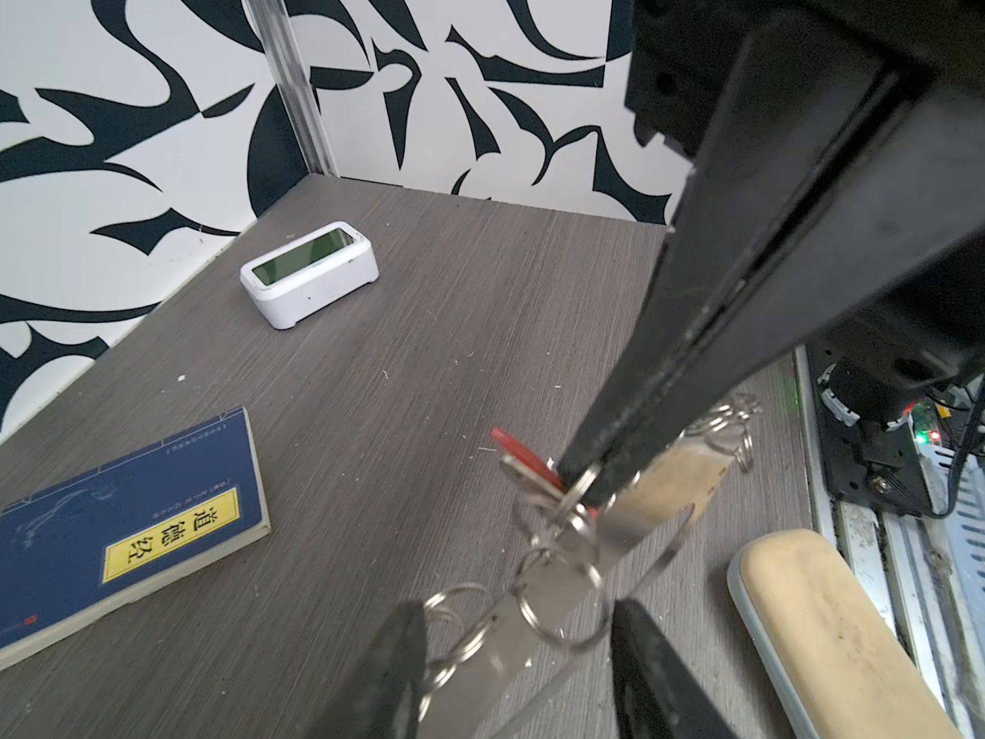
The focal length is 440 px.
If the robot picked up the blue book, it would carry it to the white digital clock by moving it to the right in the frame.
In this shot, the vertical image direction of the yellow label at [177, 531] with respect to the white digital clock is down.
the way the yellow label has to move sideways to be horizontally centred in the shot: right.
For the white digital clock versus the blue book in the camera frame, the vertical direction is up.
